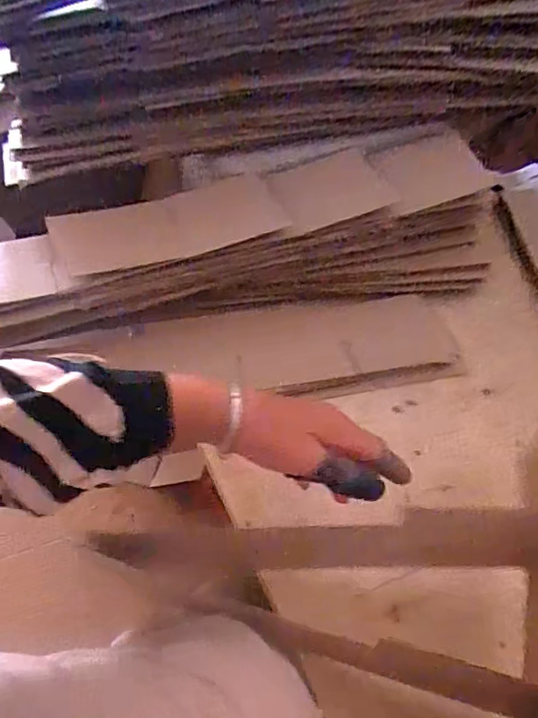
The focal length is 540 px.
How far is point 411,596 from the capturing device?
476mm

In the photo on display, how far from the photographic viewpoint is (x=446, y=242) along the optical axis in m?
0.73

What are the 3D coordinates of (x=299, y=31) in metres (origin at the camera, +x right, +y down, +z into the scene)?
(0.026, -0.341, 0.673)

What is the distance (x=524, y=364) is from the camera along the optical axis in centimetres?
68.9

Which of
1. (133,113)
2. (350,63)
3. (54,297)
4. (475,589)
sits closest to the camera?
(475,589)

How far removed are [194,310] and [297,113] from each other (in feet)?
0.84

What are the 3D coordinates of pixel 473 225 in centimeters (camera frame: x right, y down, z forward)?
(24.4, -15.1, 73.9)

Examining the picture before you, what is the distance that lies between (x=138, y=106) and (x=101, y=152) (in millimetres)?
62

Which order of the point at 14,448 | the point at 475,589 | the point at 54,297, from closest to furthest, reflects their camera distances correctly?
the point at 14,448 < the point at 475,589 < the point at 54,297

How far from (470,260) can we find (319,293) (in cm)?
20.4

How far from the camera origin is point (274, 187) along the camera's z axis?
2.242ft

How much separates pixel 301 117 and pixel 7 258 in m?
0.38

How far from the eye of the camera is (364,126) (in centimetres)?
72.9

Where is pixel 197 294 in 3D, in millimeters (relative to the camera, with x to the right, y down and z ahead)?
(-84, -66, 623)

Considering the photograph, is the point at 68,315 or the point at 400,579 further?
the point at 68,315

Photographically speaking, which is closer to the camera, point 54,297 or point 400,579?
point 400,579

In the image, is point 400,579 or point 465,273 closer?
point 400,579

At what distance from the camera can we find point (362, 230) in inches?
25.99

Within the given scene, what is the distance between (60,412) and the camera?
32.7 centimetres

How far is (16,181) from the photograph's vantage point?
633mm

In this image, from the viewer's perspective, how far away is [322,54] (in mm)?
692

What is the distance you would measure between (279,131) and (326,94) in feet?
0.22

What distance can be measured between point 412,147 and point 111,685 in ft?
2.26
